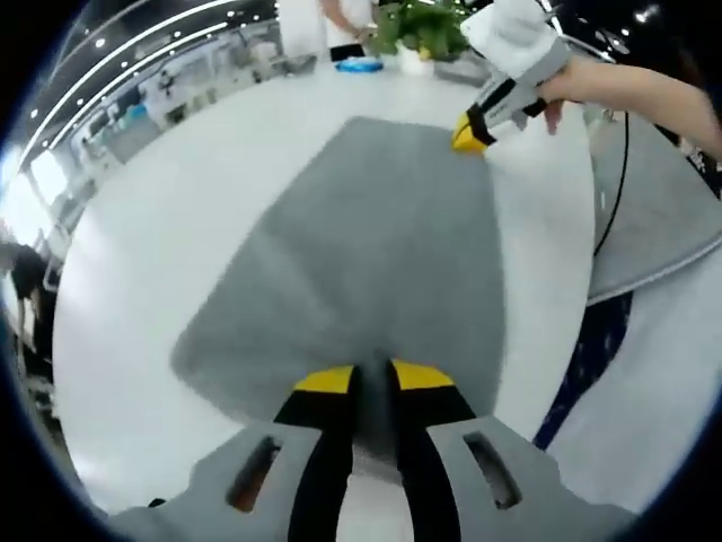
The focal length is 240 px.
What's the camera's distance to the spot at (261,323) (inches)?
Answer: 5.8 in
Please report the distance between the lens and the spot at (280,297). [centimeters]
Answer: 15.8 cm
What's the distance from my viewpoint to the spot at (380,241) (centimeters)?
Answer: 18.3 cm
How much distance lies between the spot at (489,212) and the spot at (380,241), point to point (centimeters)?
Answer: 10.5 cm
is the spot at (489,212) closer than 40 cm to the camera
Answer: yes
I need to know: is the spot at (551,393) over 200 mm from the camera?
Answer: no
